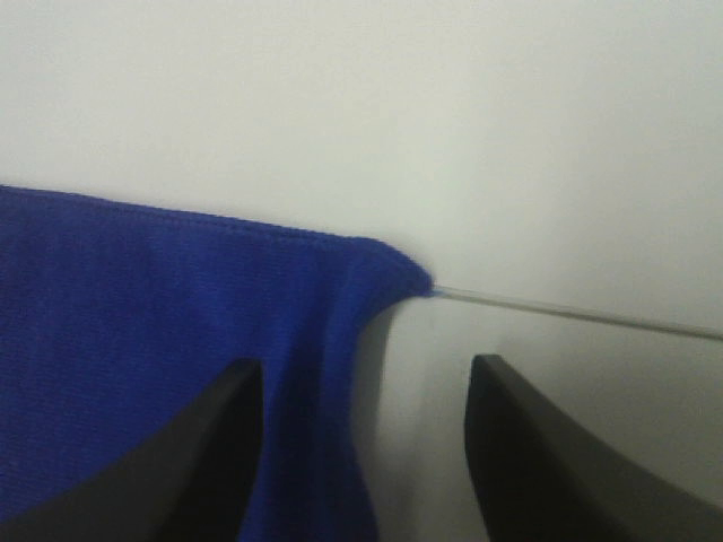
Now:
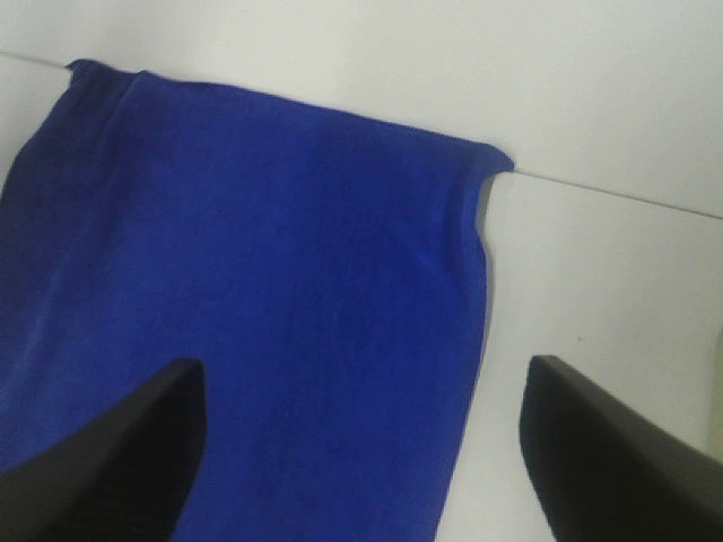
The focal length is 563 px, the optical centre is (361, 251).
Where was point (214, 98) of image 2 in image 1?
out of view
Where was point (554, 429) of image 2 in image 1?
on the gripper
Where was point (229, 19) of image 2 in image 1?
out of view
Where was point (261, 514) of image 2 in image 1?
out of view
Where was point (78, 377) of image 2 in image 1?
out of view
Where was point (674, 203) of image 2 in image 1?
out of view
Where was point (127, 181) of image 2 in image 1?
out of view
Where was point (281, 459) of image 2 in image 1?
out of view
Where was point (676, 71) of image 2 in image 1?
out of view
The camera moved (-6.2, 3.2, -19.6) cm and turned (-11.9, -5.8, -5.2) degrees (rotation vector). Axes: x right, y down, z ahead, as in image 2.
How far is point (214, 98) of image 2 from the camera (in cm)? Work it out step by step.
In image 1: out of view, so can't triangulate
Depth by eye ~ 38.8 cm
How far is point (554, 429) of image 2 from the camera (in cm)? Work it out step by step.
In image 1: it moves with the camera, so can't triangulate
Depth by eye ~ 10.5 cm
